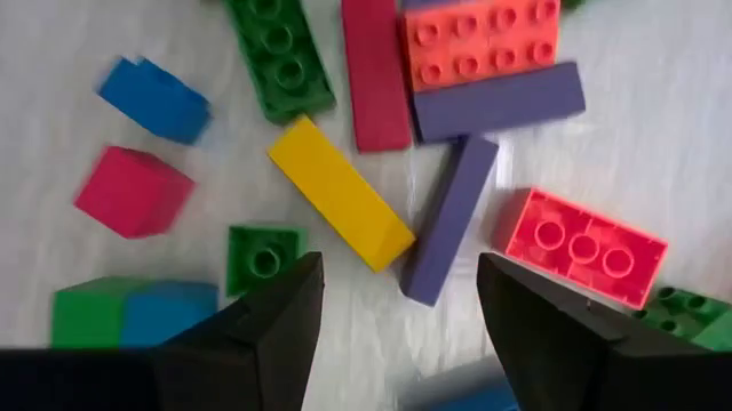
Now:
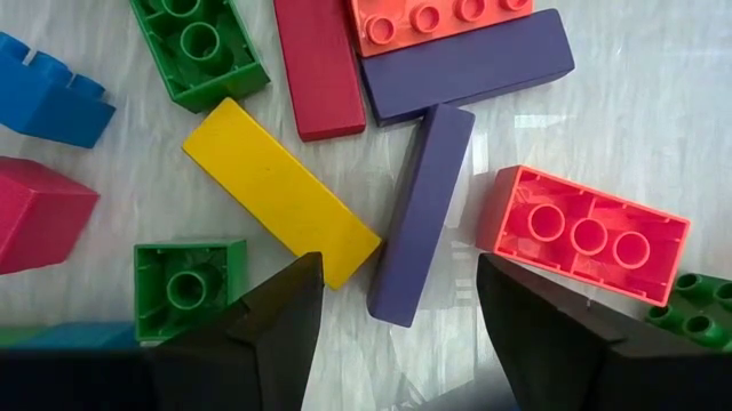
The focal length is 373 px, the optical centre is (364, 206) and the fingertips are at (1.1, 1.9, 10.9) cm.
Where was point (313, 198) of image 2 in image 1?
[365, 199]
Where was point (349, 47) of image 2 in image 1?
[403, 83]
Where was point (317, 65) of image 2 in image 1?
[376, 96]
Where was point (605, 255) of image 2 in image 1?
[596, 265]
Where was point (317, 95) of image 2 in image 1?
[375, 119]
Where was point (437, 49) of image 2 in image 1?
[474, 90]
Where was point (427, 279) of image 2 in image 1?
[450, 272]
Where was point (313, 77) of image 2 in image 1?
[373, 104]
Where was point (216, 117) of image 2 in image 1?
[295, 131]
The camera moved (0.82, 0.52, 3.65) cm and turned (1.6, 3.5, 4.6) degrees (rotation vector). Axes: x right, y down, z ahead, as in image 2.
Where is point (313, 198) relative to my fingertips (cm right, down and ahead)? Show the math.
Same point in image 1: (365, 199)
Lens distortion: small
Corrected for the turn = (365, 199) rotated by (-1.6, -3.5, -4.6) degrees = (342, 210)
Shift in x = 342 - 313 = 29 px
Pixels from centre = 342 - 364 = -22 px
Depth = (focal length * move right - pixels from centre * move ahead) / shift = (373 * 0.82 - (-22) * 3.65) / 29 = (305.86 - (-80.3)) / 29 = 386.16 / 29 = 13.3 cm
Right of the camera = (x - centre x) * depth / focal length = (313 - 364) * 13.3 / 373 = -1.8 cm
Down from the camera = (y - centre y) * depth / focal length = (198 - 206) * 13.3 / 373 = -0.3 cm
Offset = (right, down, depth) - fingertips = (-1.8, -0.3, 13.3) - (1.1, 1.9, 10.9) = (-2.9, -2.2, 2.4) cm
If I closed now, would that point be between the fingertips? no
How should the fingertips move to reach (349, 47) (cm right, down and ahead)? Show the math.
Same point in image 1: (403, 83)
Lens distortion: small
Corrected for the turn = (403, 83) rotated by (-1.6, -3.5, -4.6) degrees = (370, 93)
Shift in y = 93 - 47 = 46 px
Pixels from centre = 93 - 206 = -113 px
Depth = (focal length * move down - pixels from centre * move ahead) / shift = (373 * 0.52 - (-113) * 3.65) / 46 = (193.96 - (-412.45)) / 46 = 606.41 / 46 = 13.2 cm
Right of the camera = (x - centre x) * depth / focal length = (349 - 364) * 13.2 / 373 = -0.5 cm
Down from the camera = (y - centre y) * depth / focal length = (47 - 206) * 13.2 / 373 = -5.6 cm
Offset = (right, down, depth) - fingertips = (-0.5, -5.6, 13.2) - (1.1, 1.9, 10.9) = (-1.6, -7.5, 2.3) cm
If I closed now, would that point be between the fingertips? no
